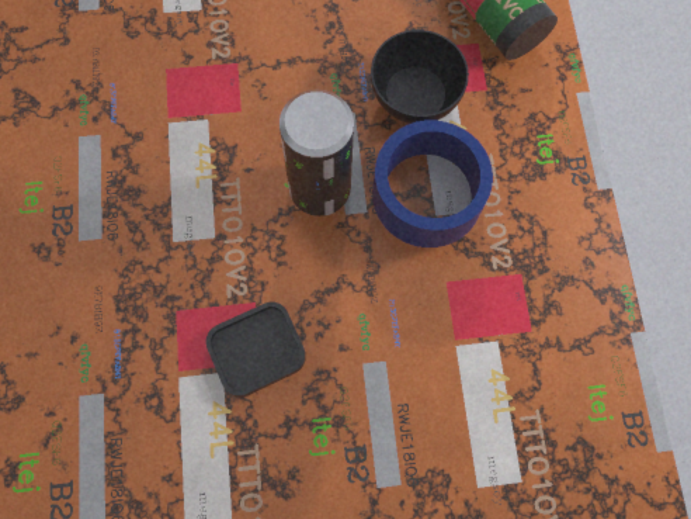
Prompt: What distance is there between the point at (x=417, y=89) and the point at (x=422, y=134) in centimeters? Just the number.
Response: 7.1

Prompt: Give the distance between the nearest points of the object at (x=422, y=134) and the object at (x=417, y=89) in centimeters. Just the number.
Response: 0.5

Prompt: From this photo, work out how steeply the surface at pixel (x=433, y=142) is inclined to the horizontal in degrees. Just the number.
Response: 90

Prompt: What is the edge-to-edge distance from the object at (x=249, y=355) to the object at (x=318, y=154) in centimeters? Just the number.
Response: 8.2

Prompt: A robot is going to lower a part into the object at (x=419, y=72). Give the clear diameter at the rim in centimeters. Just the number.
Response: 8.0

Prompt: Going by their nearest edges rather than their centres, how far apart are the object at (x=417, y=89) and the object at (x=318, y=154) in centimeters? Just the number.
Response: 5.5

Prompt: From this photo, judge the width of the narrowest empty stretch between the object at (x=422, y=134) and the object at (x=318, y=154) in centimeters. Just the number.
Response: 1.9

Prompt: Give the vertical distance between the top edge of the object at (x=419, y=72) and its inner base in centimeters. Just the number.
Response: 3.7

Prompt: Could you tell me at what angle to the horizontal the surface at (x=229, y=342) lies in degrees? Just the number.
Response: 0

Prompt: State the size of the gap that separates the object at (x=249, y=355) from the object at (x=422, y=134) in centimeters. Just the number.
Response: 11.0

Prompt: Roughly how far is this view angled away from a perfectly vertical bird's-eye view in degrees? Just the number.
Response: 16

